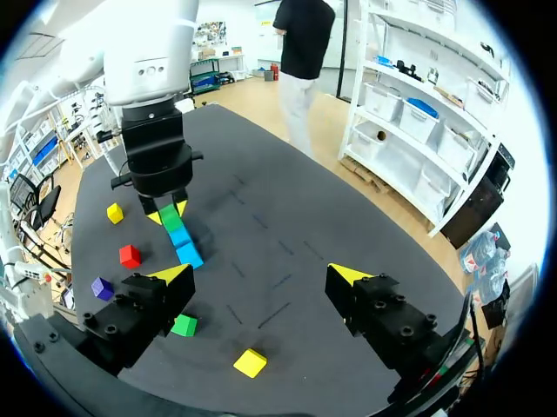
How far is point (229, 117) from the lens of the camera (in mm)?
624

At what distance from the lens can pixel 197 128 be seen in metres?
0.580

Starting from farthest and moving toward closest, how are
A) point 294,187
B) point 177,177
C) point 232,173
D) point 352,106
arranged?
point 352,106 > point 232,173 > point 294,187 > point 177,177

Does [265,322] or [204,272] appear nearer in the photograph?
[265,322]

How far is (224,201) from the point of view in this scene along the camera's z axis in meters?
0.363

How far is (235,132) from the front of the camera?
1.790ft

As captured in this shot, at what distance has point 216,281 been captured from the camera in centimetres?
26.0

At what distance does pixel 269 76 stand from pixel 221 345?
174.42 inches

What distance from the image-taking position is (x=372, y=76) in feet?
7.079

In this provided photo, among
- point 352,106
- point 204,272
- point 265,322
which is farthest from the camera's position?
point 352,106

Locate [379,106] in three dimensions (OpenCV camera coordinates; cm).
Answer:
(80.4, -69.3, 101.0)

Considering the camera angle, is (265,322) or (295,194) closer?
(265,322)

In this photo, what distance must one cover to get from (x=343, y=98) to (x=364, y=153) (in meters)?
2.106

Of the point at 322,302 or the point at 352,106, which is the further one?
the point at 352,106

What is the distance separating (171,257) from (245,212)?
0.164m

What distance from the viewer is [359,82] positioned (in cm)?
101.7

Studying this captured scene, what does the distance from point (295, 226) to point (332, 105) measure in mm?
2944

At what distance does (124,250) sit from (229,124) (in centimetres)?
50.2

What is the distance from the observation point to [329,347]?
18.7cm

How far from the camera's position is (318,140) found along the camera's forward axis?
1847 mm

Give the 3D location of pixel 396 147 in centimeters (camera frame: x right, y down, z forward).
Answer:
(125.5, -53.8, 140.7)

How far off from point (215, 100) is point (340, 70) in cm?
224.2

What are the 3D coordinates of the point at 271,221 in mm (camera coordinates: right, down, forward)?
(7, 34, 333)
